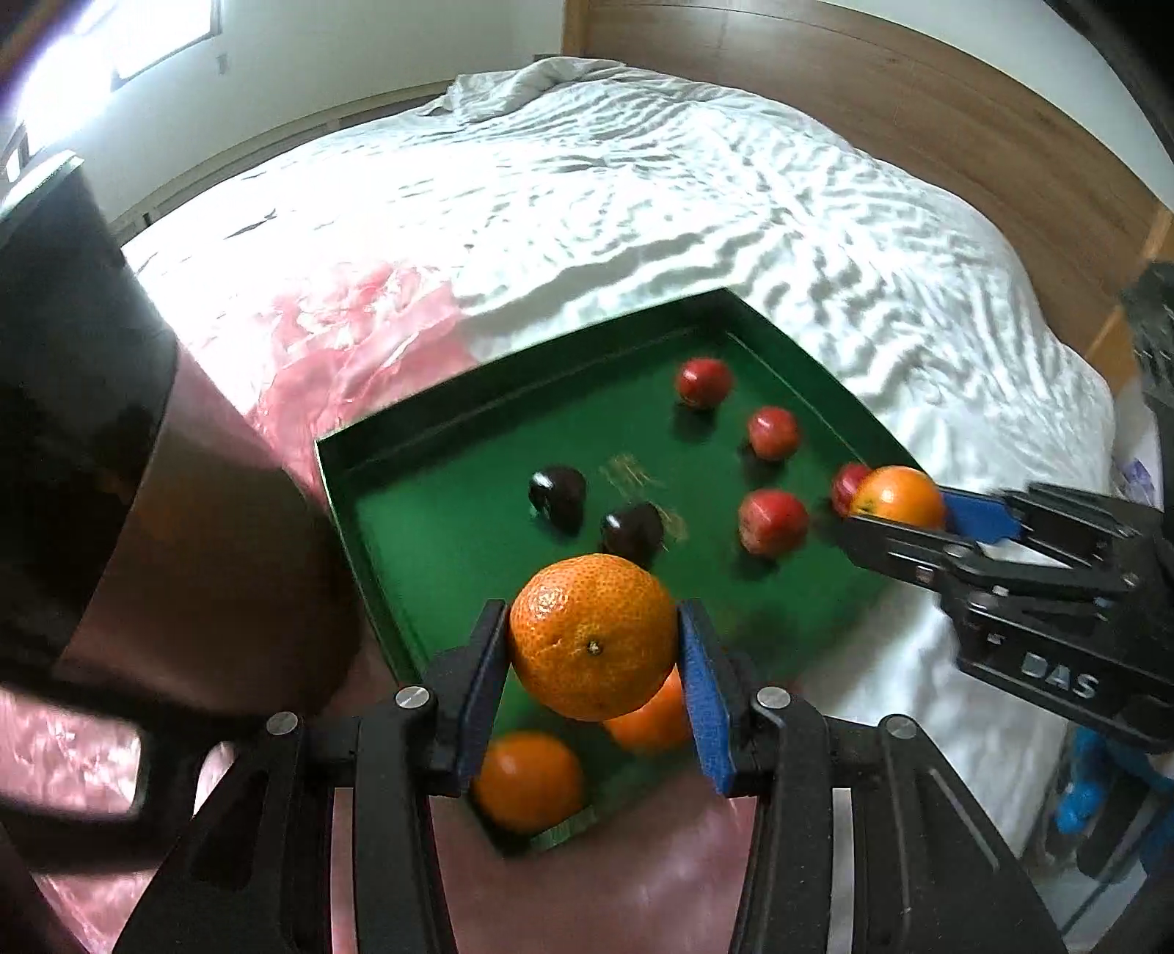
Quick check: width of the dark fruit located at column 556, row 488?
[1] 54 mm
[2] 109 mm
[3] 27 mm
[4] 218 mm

3

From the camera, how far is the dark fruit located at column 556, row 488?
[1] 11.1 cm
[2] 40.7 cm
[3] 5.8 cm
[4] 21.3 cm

4

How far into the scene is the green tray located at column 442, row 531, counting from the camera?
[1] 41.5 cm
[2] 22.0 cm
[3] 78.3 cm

2

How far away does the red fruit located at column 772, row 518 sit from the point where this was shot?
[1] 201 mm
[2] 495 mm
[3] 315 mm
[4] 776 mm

1

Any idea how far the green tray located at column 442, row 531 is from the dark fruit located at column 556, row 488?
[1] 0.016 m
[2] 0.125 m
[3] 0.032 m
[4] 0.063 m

4

